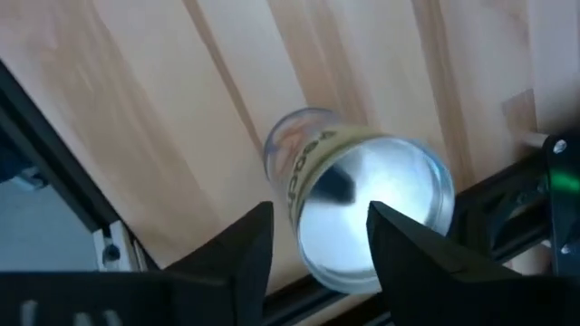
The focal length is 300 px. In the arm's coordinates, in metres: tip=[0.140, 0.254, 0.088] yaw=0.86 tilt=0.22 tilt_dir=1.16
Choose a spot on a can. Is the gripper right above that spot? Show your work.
Can: pixel (357, 166)
Going straight down, the gripper lands at: (321, 215)
Offset right in the picture ≈ 0.011 m
Offset up in the picture ≈ 0.020 m
Picture right, in the arm's axes = (cos(yaw), sin(yaw)) = (cos(0.86), sin(0.86)) = (0.652, 0.758)
Picture up, in the arm's axes = (-sin(yaw), cos(yaw)) = (-0.758, 0.652)
Move = offset right × picture right + offset up × picture up = 0.011 × (0.652, 0.758) + 0.020 × (-0.758, 0.652) = (-0.008, 0.021) m
Goal = tip + move = (0.140, 0.254) + (-0.008, 0.021) = (0.132, 0.275) m
Length of the move = √((-0.008)² + 0.021²) = 0.022 m
Lined up (within 0.02 m)? 0.022 ≥ 0.02, so no
